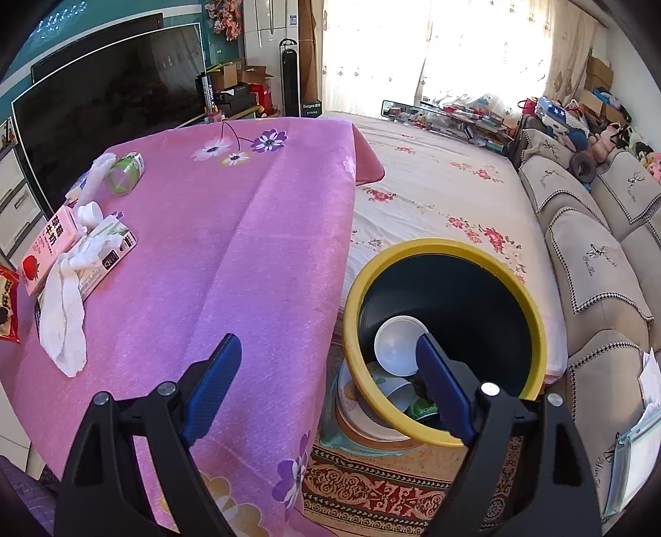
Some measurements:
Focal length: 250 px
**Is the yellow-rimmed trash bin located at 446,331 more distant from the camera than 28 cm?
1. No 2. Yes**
2

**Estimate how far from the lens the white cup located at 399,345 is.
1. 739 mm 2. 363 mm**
2

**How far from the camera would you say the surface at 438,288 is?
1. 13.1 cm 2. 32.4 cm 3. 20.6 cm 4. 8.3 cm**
2

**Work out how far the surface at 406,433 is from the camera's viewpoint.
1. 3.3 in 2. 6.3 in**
2

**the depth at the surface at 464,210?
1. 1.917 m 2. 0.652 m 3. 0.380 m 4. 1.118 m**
4

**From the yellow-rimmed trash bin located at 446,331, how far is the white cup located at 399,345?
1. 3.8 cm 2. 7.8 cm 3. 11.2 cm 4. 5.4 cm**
2

